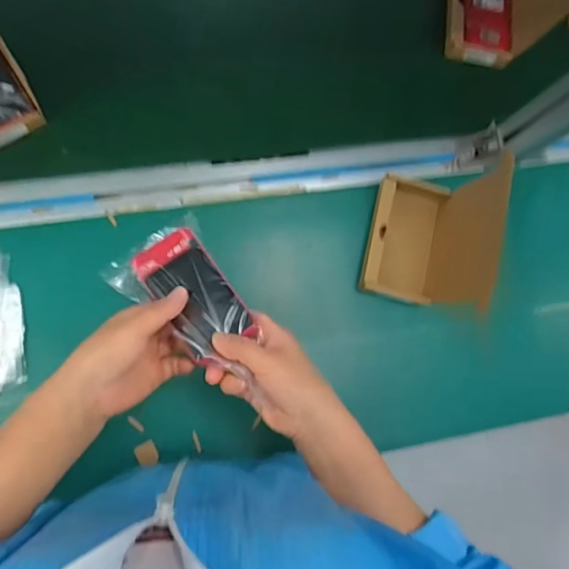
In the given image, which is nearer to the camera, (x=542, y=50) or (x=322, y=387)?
(x=322, y=387)

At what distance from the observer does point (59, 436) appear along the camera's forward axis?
335 millimetres

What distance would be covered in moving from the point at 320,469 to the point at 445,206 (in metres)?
0.333

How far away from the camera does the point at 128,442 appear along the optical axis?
0.481 meters

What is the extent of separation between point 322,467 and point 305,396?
55 mm

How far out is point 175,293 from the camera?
0.399 meters

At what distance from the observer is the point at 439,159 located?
1.897ft

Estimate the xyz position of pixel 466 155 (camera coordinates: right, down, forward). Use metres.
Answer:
(0.221, -0.156, 0.588)

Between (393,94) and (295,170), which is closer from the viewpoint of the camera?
(295,170)

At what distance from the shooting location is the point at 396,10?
661mm

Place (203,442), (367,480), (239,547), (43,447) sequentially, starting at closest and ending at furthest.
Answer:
(239,547) → (43,447) → (367,480) → (203,442)

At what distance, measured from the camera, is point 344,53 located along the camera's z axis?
0.716 m

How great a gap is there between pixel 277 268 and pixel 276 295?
0.031m

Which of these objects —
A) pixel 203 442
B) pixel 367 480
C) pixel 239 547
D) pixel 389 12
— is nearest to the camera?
pixel 239 547

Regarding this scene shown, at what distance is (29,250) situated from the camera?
49.2 centimetres

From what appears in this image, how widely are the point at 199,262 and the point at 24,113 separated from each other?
25.9 centimetres

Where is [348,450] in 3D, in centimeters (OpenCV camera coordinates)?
(4.8, 12.5, 36.5)

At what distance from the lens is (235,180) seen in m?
0.545

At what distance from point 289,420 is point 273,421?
1.4 cm

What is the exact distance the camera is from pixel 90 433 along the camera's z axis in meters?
0.351

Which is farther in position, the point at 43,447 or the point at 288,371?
the point at 288,371

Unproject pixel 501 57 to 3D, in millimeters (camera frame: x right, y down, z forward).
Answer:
(269, -282, 602)

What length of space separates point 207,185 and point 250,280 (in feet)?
0.383
